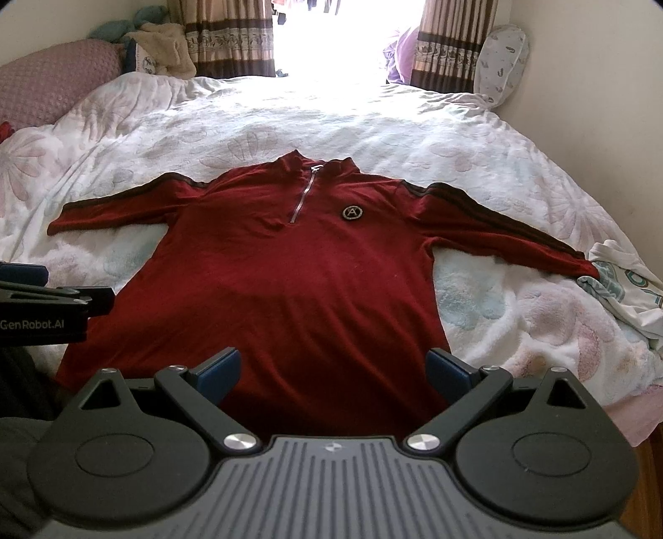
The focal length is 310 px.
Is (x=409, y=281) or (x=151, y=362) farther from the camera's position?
(x=409, y=281)

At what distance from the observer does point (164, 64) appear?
4.609 ft

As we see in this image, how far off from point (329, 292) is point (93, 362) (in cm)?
25.7

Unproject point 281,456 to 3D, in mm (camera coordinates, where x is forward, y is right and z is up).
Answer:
(52, -10, -36)

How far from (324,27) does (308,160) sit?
100.07 inches

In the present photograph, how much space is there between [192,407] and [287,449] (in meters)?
0.029

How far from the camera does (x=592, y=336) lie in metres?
0.277

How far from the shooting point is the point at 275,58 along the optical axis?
1.684 metres

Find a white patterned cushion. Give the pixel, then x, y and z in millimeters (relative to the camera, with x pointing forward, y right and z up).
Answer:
(502, 59), at (1471, 1110, 1378)

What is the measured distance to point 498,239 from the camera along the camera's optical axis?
1.322ft

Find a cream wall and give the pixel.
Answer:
[603,81]

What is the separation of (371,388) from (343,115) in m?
0.844

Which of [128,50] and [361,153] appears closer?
[361,153]

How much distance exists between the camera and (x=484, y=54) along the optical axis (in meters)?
1.541

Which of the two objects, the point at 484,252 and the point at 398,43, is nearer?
the point at 484,252

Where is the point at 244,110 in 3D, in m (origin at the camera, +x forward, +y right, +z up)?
(0.906, -0.283, 0.520)

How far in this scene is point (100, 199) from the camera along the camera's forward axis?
0.502 metres

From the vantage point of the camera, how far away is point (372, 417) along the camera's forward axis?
0.750 ft

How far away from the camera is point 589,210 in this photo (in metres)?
0.546
